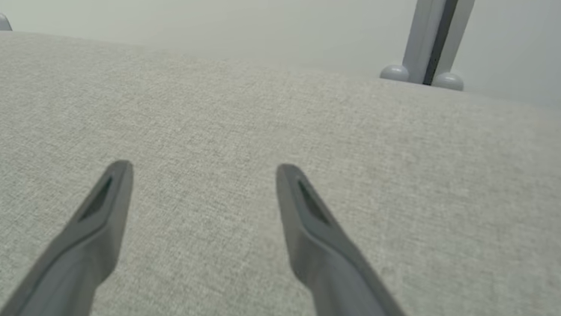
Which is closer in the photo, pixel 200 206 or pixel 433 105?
pixel 200 206

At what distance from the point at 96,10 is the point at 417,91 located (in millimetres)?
704

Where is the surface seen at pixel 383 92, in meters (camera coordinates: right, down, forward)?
(0.074, -0.049, 0.289)

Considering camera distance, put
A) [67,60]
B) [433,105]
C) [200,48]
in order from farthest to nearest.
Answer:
1. [200,48]
2. [67,60]
3. [433,105]

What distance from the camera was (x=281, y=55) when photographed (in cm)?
63.0

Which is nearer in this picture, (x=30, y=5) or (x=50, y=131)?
(x=50, y=131)

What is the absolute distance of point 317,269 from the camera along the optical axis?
81 millimetres

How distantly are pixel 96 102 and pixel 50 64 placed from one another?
0.396ft

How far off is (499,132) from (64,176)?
0.258 metres

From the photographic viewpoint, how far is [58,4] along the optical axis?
0.750 meters

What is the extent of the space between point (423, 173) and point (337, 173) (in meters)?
0.044

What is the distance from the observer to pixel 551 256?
16.7cm

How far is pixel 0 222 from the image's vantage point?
16.1 cm

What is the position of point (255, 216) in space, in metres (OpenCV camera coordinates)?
(-0.012, 0.027, 0.173)

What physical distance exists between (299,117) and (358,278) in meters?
0.178

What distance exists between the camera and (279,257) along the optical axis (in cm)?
15.6

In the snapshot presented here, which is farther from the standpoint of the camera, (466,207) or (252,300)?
(466,207)

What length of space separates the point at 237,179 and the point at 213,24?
1.719 feet

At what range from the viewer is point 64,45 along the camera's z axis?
37.8 centimetres

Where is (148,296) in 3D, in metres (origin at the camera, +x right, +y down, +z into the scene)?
(-0.051, 0.055, 0.138)

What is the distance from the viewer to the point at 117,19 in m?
0.714

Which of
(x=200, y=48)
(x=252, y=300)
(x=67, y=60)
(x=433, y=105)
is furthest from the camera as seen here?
(x=200, y=48)

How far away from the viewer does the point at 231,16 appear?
0.621 meters
